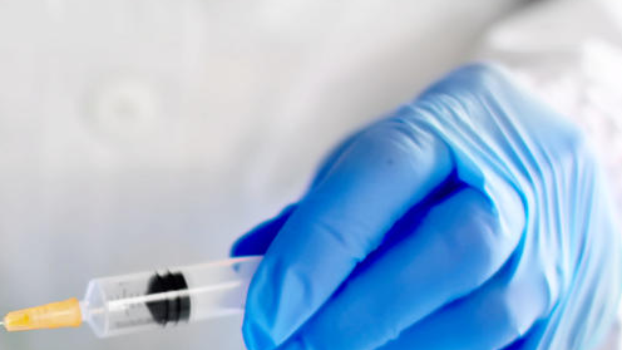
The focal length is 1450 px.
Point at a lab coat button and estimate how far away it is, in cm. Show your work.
Position in the image: (124, 109)
Endpoints: (90, 113), (157, 106)
Apparent size = √((157 - 90)² + (113 - 106)²) = 67 px
True size ≈ 1.9 cm
Distance from the camera = focal length × true size / apparent size = 1450 × 1.9 / 67 = 41.1 cm
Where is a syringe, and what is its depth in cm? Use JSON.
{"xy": [143, 301], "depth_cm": 34.1}
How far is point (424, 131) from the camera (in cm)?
34.7
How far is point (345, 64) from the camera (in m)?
0.430
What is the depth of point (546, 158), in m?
0.362
